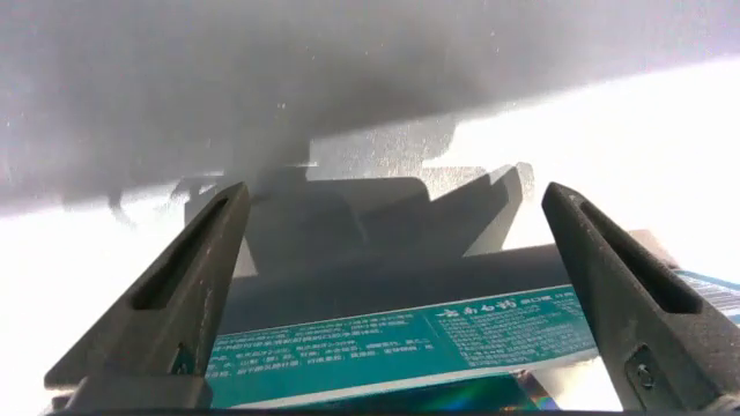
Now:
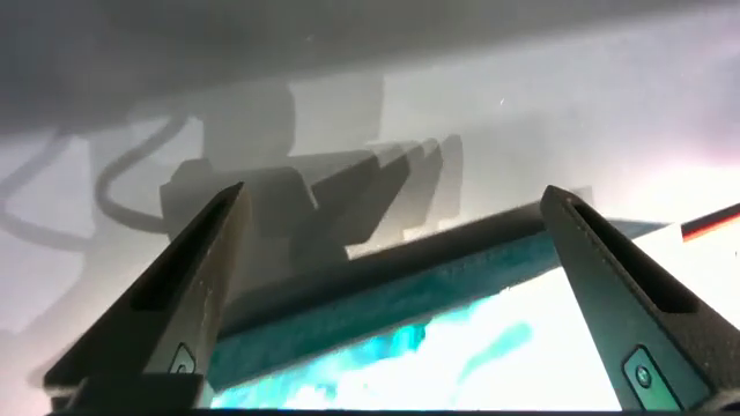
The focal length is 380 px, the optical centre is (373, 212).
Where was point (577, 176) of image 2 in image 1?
hidden
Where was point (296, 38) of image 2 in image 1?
[264, 102]
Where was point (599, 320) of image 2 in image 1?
on the gripper
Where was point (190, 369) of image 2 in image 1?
on the gripper
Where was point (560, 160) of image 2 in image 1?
hidden
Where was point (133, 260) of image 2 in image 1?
hidden
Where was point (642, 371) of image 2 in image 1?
on the gripper
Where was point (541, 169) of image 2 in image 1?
hidden
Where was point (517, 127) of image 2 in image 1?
hidden
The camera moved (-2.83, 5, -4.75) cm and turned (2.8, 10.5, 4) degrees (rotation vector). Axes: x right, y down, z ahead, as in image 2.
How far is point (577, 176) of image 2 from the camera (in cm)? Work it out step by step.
Match in image 1: hidden, so can't triangulate
Depth ~ 22.0 cm
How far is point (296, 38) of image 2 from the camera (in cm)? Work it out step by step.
Match in image 1: (264, 102)
Lens distortion: small
Without the rotation = (264, 102) rotated by (-2.8, -10.5, -4) degrees = (178, 125)
Shift in x = 178 - 296 = -118 px
Pixels from centre = 178 - 373 = -195 px
Depth = (focal length * move right - pixels from centre * move ahead) / shift = (380 * (-2.83) - (-195) * (-4.75)) / (-118) = (-1075.4 - 926.25) / (-118) = -2001.65 / (-118) = 17.0 cm
